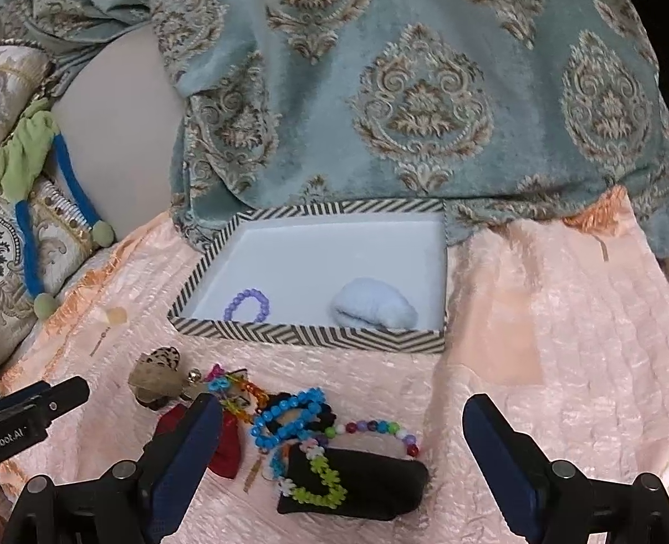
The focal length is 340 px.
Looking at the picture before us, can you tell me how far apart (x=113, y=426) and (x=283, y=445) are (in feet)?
0.708

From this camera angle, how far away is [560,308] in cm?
30.9

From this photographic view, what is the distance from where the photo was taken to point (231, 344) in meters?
0.373

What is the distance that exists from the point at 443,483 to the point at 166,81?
0.759 meters

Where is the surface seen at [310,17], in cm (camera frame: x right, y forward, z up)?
(-3.7, 41.3, 38.9)

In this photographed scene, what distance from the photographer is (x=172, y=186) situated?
1.896ft

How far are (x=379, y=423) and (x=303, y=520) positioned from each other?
0.335 ft

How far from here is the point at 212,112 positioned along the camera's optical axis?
504mm

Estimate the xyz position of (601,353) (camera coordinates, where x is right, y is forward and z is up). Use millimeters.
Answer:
(263, 254, -73)

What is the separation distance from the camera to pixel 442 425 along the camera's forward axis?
0.776 ft

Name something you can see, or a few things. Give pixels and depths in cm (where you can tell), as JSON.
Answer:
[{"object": "green flower bracelet", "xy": [321, 485]}, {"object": "teal curtain", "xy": [391, 80], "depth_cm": 44.4}, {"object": "black pouch", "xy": [368, 485], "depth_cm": 18.7}, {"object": "purple bracelet", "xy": [248, 305]}, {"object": "striped box", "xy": [302, 338], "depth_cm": 34.4}, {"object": "blue bracelet", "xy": [288, 416]}]

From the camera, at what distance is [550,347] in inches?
10.97

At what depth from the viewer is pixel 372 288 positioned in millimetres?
337

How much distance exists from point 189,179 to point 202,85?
0.182m

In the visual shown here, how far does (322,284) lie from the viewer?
41.9cm

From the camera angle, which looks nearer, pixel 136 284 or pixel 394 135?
pixel 394 135

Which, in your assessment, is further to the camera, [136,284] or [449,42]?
[136,284]
